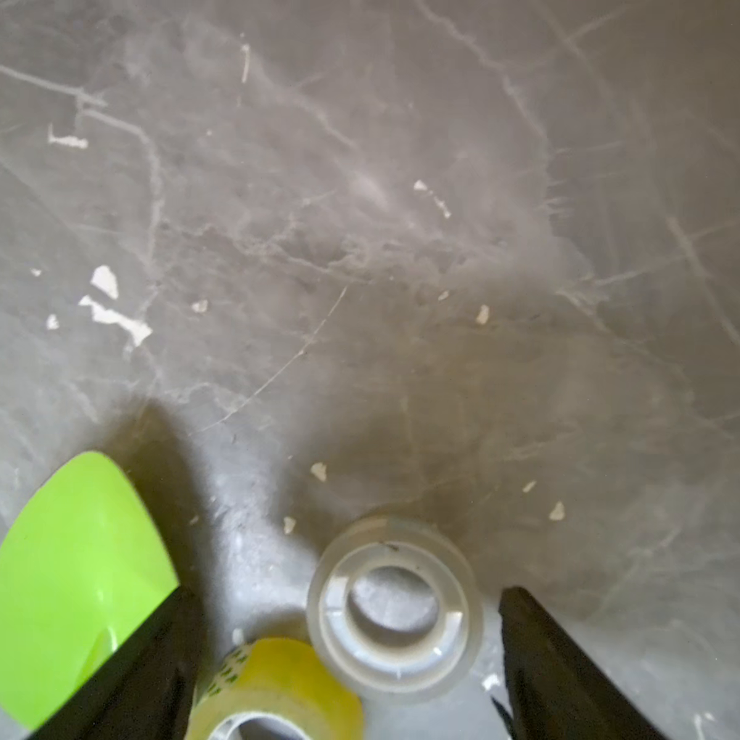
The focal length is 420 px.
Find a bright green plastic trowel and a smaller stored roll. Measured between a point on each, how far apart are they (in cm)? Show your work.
Bright green plastic trowel: pixel (85, 576), depth: about 12.3 cm
Smaller stored roll: pixel (393, 671), depth: about 12.1 cm
Gap in the image plane: about 9.5 cm
Depth gap = 12.3 - 12.1 = 0.2 cm
Total distance = sqrt(gap in the image plane^2 + depth gap^2) = sqrt(9.5^2 + 0.2^2) = 9.5 cm
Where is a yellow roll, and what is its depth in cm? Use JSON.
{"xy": [274, 684], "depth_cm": 11.2}
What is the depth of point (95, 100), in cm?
11.9
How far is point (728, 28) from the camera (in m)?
0.10
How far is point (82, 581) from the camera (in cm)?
12.4
